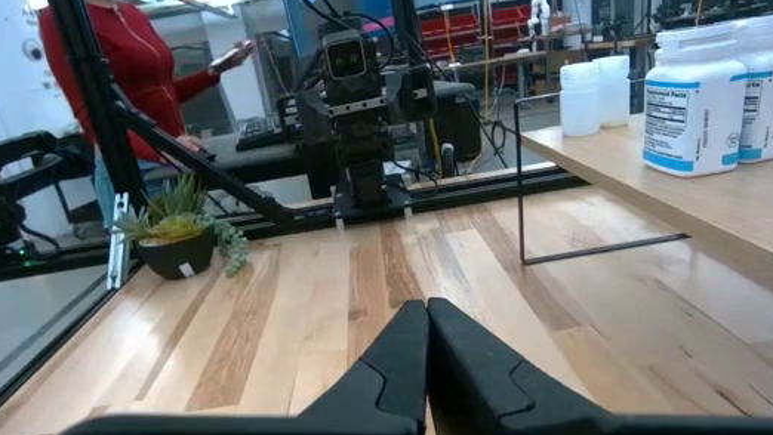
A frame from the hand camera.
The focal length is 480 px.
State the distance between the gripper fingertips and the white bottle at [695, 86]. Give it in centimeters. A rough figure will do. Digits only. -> 26
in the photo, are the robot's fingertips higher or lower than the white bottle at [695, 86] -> lower
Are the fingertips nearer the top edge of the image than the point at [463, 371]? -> yes
